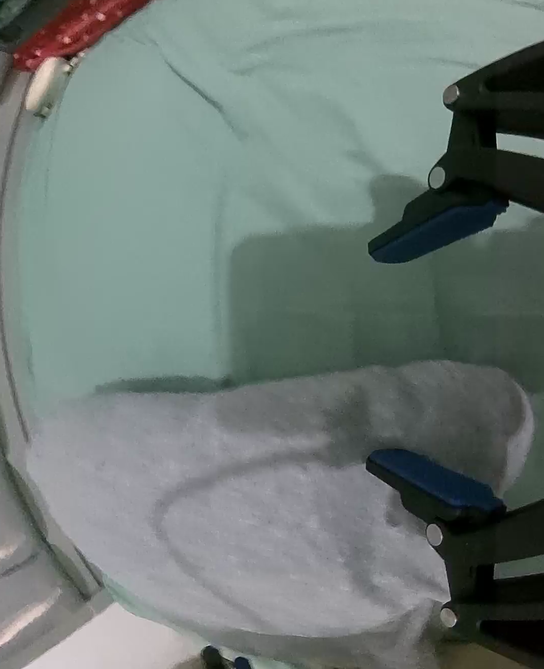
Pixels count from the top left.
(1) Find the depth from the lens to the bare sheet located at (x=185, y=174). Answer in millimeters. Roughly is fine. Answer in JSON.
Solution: {"result_mm": 187}
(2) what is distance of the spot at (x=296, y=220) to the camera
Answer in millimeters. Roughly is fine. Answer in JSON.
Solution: {"result_mm": 160}
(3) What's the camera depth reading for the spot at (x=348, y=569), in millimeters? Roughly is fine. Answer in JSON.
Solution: {"result_mm": 107}
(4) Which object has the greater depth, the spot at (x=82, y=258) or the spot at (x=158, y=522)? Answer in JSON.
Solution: {"result": "spot at (x=82, y=258)"}
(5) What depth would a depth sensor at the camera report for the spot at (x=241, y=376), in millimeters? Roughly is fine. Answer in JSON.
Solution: {"result_mm": 194}
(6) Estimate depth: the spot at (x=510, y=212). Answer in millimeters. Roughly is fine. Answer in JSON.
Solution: {"result_mm": 107}
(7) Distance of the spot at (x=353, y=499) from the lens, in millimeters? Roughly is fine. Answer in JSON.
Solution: {"result_mm": 111}
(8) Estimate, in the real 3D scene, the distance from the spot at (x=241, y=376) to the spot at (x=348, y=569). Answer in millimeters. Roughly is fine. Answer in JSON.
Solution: {"result_mm": 128}
